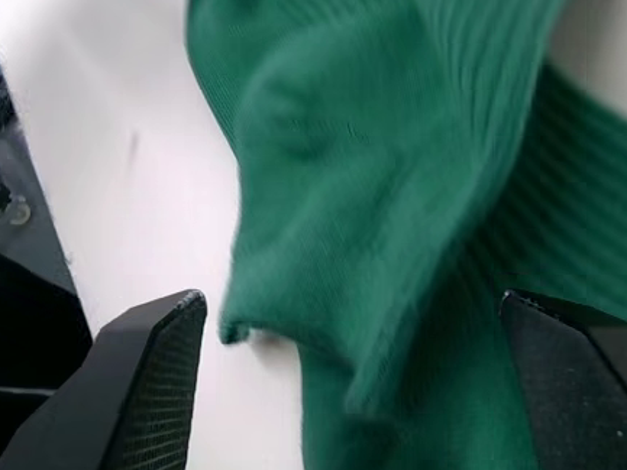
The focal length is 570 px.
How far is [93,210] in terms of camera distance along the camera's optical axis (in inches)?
8.31

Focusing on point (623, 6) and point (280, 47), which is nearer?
point (623, 6)

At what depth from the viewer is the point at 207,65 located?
0.18m

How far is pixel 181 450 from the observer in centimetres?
9.0

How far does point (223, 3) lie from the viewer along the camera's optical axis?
7.49 inches

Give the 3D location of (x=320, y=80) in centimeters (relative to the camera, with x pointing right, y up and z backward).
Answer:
(0.2, 4.0, -14.7)

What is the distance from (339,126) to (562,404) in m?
0.09

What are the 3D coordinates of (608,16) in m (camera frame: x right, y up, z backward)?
(0.064, 0.047, -0.122)

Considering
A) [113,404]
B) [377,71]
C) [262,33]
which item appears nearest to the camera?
[113,404]

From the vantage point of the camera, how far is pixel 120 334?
7.6 centimetres

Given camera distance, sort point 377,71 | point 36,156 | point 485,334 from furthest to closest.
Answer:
point 36,156 → point 377,71 → point 485,334

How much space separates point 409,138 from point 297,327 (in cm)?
4.8

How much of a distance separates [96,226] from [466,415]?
0.16m

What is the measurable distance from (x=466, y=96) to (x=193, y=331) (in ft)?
0.24

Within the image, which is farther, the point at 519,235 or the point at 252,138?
the point at 252,138

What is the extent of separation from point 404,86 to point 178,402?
84 millimetres

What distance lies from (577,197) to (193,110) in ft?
0.45

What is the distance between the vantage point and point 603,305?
0.314 ft

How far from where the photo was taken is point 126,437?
0.207 feet

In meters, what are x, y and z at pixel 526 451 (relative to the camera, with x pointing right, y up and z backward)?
(0.034, -0.035, -0.089)

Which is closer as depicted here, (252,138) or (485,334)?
(485,334)

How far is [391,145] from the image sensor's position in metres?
0.13

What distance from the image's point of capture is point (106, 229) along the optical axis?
203 mm
